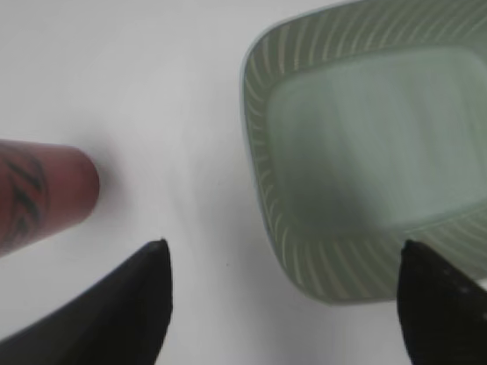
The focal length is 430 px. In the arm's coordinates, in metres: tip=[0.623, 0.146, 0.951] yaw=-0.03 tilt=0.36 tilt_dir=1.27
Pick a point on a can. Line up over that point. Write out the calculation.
Can: pixel (39, 192)
Going straight down, the gripper lands at: (255, 201)
Gap right in the image ≈ -0.111 m
Gap up in the image ≈ 0.013 m
Image right, in the arm's axes = (cos(yaw), sin(yaw)) = (cos(-0.03), sin(-0.03)) = (1.000, -0.030)
Image up, in the arm's axes = (-sin(yaw), cos(yaw)) = (0.030, 1.000)
Move = gap right × image right + gap up × image up = -0.111 × (1.000, -0.030) + 0.013 × (0.030, 1.000) = (-0.111, 0.016) m
Goal = tip + move = (0.623, 0.146) + (-0.111, 0.016) = (0.512, 0.162) m
Distance to move = √((-0.111)² + 0.016²) = 0.112 m
Lined up before the move (within 0.02 m)? 0.112 ≥ 0.02, so no
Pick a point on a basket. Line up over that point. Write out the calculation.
Basket: pixel (390, 136)
Going straight down, the gripper lands at: (255, 201)
Gap right in the image ≈ 0.096 m
Gap up in the image ≈ 0.048 m
Image right, in the arm's axes = (cos(yaw), sin(yaw)) = (cos(-0.03), sin(-0.03)) = (1.000, -0.030)
Image up, in the arm's axes = (-sin(yaw), cos(yaw)) = (0.030, 1.000)
Move = gap right × image right + gap up × image up = 0.096 × (1.000, -0.030) + 0.048 × (0.030, 1.000) = (0.097, 0.045) m
Goal = tip + move = (0.623, 0.146) + (0.097, 0.045) = (0.720, 0.191) m
Distance to move = √(0.097² + 0.045²) = 0.107 m
Lined up before the move (within 0.02 m)? 0.107 ≥ 0.02, so no
